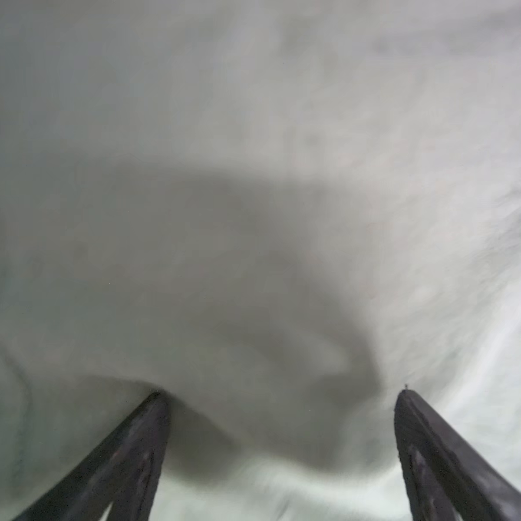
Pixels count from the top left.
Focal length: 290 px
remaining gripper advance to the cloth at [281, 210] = 3.3cm
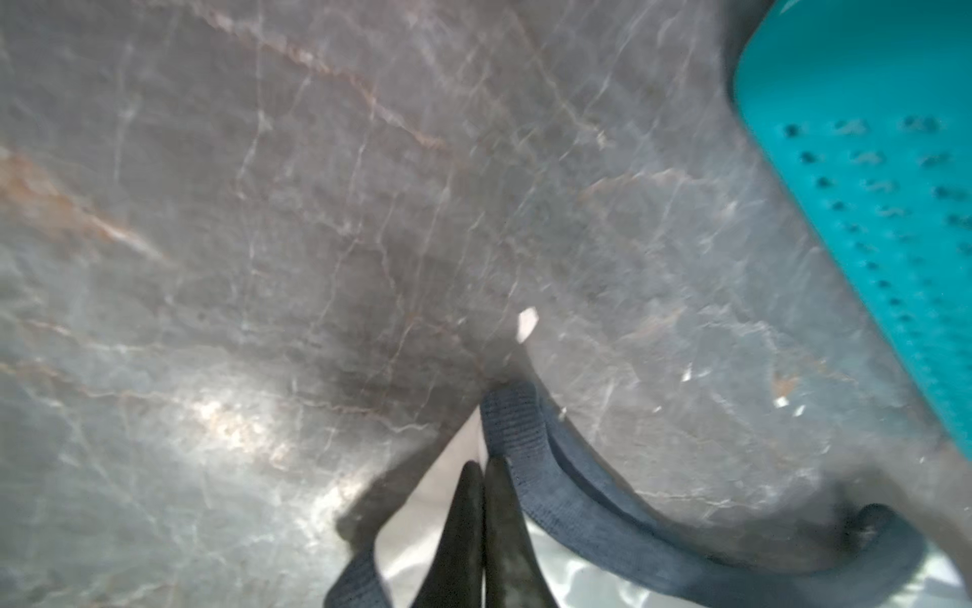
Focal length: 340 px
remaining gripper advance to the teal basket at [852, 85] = 3.4cm
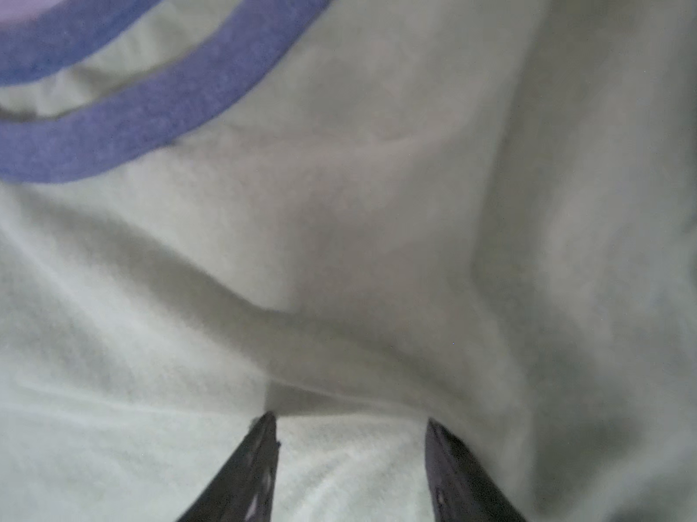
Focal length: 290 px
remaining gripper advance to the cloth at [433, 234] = 1.7cm
